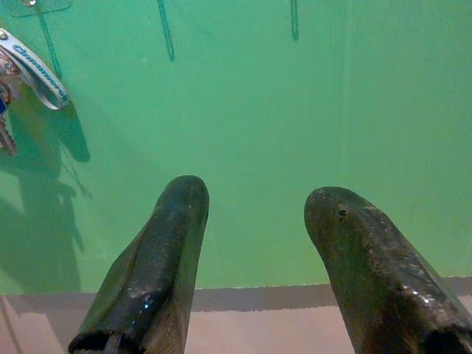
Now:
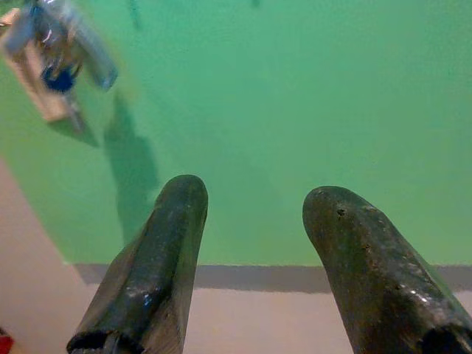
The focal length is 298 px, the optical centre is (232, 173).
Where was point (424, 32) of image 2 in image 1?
[313, 90]
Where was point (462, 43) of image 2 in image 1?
[342, 100]
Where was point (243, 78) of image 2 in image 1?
[164, 118]
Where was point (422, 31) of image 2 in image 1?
[311, 88]
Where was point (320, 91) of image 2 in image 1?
[232, 132]
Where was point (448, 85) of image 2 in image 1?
[336, 133]
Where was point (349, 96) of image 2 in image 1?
[258, 138]
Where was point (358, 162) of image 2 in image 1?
[269, 195]
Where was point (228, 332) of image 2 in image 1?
out of view
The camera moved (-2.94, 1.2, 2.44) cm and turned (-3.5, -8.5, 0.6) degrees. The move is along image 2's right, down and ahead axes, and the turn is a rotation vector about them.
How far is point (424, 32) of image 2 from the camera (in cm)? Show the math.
Same point in image 1: (313, 90)
Lens distortion: small
With the camera's turn undone = (313, 90) rotated by (3.5, 8.5, -0.6) degrees = (364, 64)
Parallax in x = 364 - 424 = -60 px
Pixels from centre = 364 - 232 = 132 px
Depth = (focal length * move right - pixels from centre * move ahead) / parallax = (298 * (-2.94) - 132 * 2.44) / (-60) = (-876.12 - 322.08) / (-60) = -1198.2 / (-60) = 20.0 cm
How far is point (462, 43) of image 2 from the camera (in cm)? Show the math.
Same point in image 1: (342, 100)
Lens distortion: small
With the camera's turn undone = (342, 100) rotated by (3.5, 8.5, -0.6) degrees = (397, 73)
Parallax in x = 397 - 462 = -65 px
Pixels from centre = 397 - 232 = 165 px
Depth = (focal length * move right - pixels from centre * move ahead) / parallax = (298 * (-2.94) - 165 * 2.44) / (-65) = (-876.12 - 402.6) / (-65) = -1278.72 / (-65) = 19.7 cm
